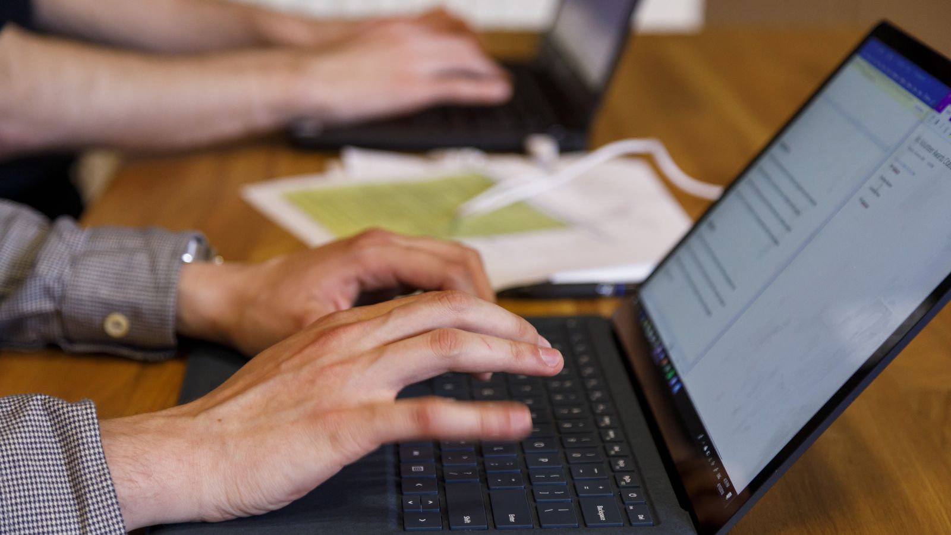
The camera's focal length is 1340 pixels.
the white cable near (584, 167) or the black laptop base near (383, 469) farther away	the white cable
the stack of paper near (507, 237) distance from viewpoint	77.6cm
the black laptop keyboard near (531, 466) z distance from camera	55.2cm
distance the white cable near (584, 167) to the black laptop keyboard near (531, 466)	34.6cm
